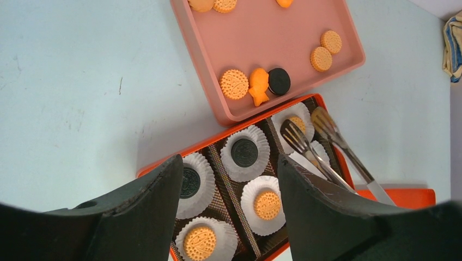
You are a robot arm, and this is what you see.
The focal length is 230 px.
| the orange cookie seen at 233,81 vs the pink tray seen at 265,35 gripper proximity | The orange cookie. |
